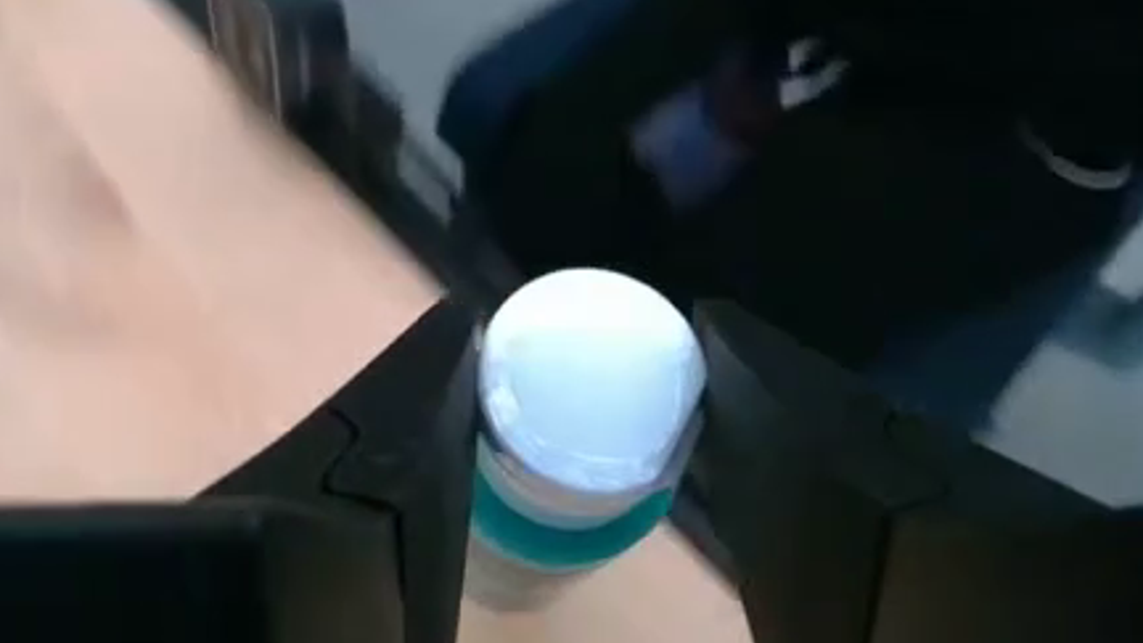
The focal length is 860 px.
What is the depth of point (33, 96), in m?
0.310
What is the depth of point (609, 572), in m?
0.215
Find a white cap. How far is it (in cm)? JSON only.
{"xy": [593, 371], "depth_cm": 10.1}
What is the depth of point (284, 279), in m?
0.266
